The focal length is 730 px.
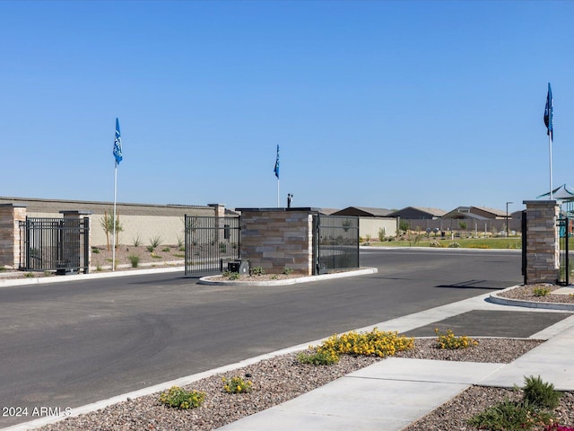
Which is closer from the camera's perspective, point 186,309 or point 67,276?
point 186,309

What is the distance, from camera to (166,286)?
2388 cm

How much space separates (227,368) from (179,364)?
37.9 inches

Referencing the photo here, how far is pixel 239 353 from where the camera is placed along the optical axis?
37.2ft

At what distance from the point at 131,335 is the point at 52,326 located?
227cm

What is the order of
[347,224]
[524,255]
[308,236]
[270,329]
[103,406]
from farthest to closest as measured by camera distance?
[347,224] → [308,236] → [524,255] → [270,329] → [103,406]

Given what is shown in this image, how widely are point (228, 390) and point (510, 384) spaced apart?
3.27 m

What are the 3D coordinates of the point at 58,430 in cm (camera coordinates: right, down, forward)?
(-217, 204, 690)

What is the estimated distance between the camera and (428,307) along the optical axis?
17781 mm

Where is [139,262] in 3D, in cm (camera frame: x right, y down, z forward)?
(-739, 236, 3638)

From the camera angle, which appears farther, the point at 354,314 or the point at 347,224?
the point at 347,224

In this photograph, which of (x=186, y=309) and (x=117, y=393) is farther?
(x=186, y=309)

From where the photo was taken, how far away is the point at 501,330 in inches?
532

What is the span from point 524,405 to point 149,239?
42.8 metres

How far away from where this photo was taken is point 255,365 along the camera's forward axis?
32.7ft

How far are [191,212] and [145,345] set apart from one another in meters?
41.9

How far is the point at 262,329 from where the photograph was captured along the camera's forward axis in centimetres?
1391

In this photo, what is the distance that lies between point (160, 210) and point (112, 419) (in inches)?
1744

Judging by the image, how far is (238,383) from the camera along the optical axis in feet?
27.3

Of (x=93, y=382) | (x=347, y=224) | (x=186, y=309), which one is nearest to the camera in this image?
(x=93, y=382)

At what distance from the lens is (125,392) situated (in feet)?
28.3

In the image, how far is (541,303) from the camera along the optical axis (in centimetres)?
1716

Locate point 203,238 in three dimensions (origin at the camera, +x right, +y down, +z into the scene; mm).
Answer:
(-5672, 1547, 49125)
